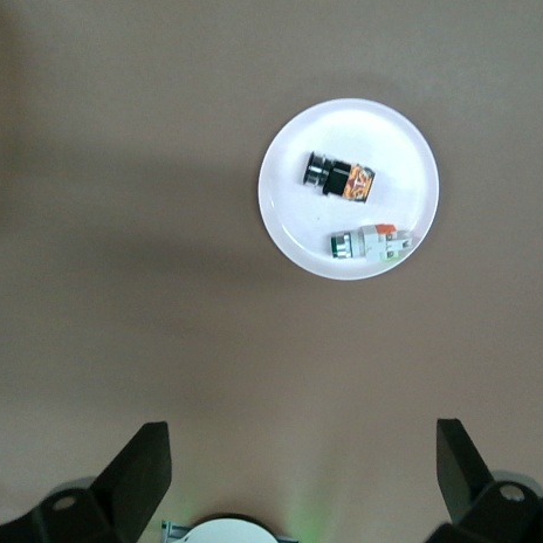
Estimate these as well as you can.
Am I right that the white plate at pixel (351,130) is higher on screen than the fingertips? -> Yes.
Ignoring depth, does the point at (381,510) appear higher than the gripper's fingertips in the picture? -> No.
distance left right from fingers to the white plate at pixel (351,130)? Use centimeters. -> 3.3 centimetres right.
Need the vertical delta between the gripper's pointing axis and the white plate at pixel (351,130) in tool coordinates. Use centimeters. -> 15.9 centimetres up.
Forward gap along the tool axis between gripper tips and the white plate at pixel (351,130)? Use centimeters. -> 31.1 centimetres.
